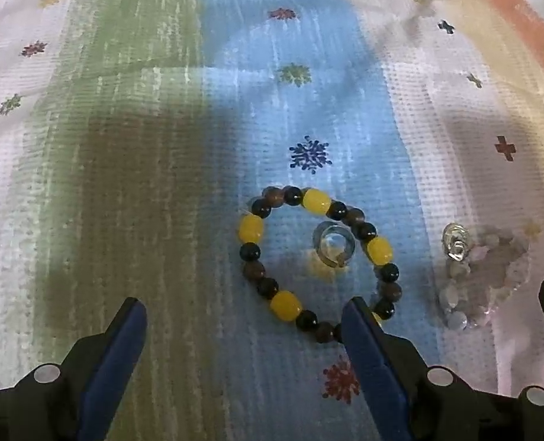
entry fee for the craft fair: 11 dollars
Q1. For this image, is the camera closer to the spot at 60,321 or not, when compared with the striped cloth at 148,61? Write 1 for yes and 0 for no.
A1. 1

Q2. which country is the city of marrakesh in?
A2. morocco

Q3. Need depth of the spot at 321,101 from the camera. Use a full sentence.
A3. The camera's distance to the spot at 321,101 comes out to 20.6 cm.

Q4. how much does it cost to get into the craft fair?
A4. it costs 11 dollars to get in.

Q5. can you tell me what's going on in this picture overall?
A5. a few pieces of jewelry are laid out on a cloth with soft, faded color bands and little flower-like prints. there's a loop of dark and yellow beads, a small ring and a strand of pale, cloudy beads off to the right. black gripper parts show along the bottom edge.

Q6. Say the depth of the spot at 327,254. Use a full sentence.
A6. Seen from the camera, the spot at 327,254 lies at a depth of 17.5 cm.

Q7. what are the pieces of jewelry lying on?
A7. they're lying on a cloth with color bands and small printed motifs.

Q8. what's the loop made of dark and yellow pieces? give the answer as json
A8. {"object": "beaded bracelet"}

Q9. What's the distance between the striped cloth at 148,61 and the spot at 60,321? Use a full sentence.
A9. The 3D distance between the striped cloth at 148,61 and the spot at 60,321 comes to 16.3 cm.

